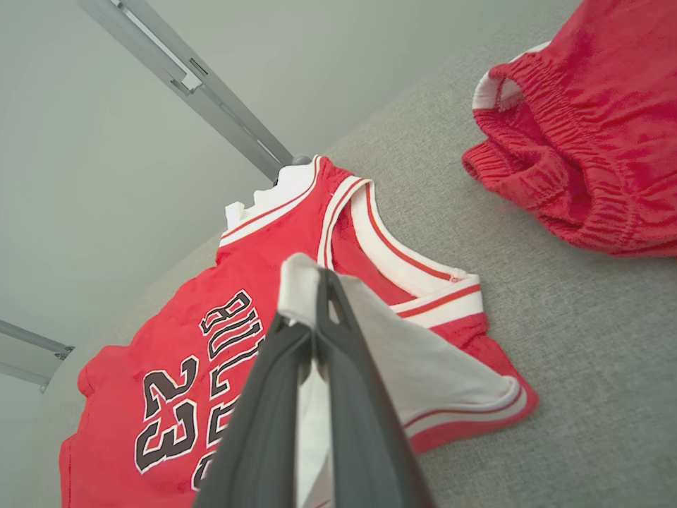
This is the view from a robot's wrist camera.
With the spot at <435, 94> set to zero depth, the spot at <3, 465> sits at 38.7 centimeters.
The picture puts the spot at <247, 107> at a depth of 60.5 centimeters.
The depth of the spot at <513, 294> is 18.1 centimeters.
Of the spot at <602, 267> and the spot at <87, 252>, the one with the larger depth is the spot at <87, 252>.
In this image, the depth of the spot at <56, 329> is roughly 92.1 centimeters.
